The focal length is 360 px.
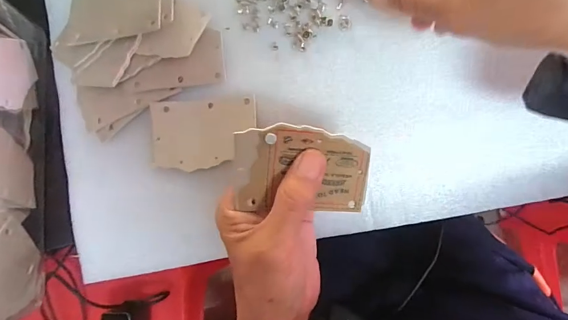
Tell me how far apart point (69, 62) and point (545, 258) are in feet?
3.04

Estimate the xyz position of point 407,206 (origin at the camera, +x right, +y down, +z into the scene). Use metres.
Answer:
(0.093, 0.035, 0.269)

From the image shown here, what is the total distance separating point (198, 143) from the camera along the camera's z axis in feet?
0.96

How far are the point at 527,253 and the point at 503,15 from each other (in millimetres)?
856

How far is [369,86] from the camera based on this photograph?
27.7 centimetres

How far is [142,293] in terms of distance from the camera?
639mm

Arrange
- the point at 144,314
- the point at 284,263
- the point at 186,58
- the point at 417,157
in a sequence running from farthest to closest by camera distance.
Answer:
the point at 144,314 → the point at 186,58 → the point at 417,157 → the point at 284,263

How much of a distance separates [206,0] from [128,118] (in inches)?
4.50

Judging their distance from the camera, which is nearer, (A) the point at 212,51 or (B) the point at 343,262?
(A) the point at 212,51

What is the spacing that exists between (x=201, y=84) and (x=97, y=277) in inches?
7.00

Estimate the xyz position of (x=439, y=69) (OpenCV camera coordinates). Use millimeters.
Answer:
(115, -67, 266)

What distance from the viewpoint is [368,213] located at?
0.28 meters

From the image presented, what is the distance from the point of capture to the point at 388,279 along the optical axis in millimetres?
372

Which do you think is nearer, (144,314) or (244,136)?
(244,136)

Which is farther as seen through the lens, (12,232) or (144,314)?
(144,314)

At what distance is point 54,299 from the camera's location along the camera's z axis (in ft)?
1.95

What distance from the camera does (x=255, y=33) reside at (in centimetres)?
29.7

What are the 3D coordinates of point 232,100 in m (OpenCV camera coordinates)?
(-0.040, -0.047, 0.292)

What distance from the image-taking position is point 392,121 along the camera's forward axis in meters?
0.27

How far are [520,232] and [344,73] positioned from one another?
2.638 ft

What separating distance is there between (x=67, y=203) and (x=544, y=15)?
1.166 feet

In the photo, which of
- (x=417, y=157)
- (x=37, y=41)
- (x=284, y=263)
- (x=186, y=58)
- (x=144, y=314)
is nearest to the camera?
(x=284, y=263)

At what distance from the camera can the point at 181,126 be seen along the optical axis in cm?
29.5
